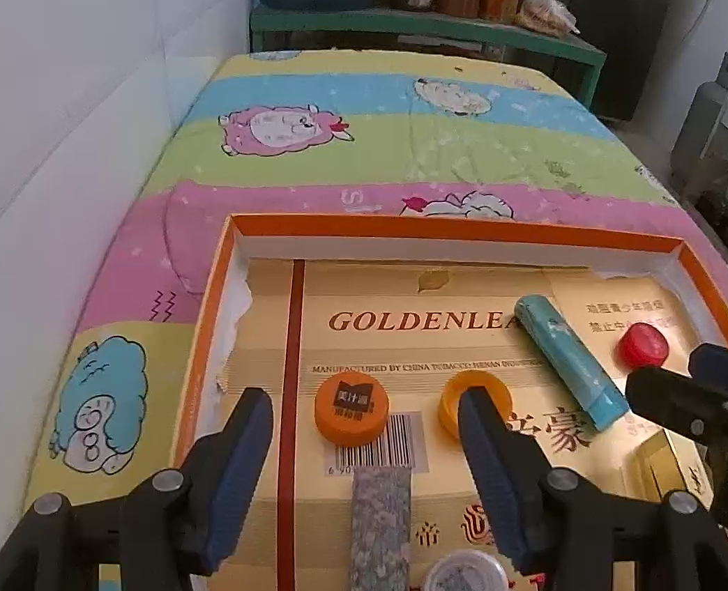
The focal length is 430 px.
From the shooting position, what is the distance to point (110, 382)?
0.585ft

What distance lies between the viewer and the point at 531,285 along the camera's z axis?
9.36 inches

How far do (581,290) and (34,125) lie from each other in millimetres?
323

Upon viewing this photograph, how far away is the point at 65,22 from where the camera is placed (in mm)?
163

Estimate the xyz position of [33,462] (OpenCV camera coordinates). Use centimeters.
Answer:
(-15.8, 8.1, 14.8)

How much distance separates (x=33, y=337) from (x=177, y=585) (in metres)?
0.181

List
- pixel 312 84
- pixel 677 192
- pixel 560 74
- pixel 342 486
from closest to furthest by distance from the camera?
pixel 342 486, pixel 312 84, pixel 677 192, pixel 560 74

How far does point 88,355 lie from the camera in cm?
18.8

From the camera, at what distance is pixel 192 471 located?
8.0 centimetres

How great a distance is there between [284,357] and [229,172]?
0.585 ft

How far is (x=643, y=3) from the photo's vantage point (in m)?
1.322

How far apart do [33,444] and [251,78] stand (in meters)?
0.456

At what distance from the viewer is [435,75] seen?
49.4cm

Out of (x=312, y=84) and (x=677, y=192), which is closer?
(x=312, y=84)

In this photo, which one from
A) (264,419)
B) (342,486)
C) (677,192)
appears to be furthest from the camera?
(677,192)

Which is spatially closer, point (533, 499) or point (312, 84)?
point (533, 499)

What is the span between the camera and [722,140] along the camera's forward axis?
0.980 m

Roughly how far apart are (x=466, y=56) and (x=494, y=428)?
1568 mm

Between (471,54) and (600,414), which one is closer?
(600,414)

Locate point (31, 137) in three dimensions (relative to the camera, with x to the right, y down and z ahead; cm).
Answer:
(-16.9, -7.9, 15.8)

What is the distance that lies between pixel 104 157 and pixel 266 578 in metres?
0.264

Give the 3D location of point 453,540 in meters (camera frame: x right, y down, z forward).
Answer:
(0.034, 0.094, 0.142)

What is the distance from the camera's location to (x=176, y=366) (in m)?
0.189
